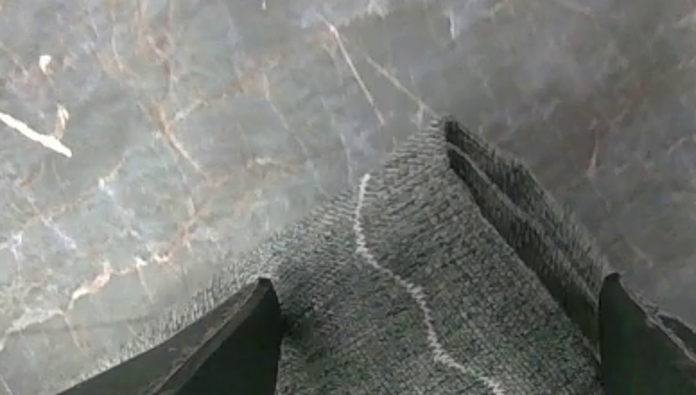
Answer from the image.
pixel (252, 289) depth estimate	5.6 in
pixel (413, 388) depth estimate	6.2 in
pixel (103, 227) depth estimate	8.0 in
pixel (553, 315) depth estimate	5.9 in
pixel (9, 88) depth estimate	8.2 in
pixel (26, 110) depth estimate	8.1 in
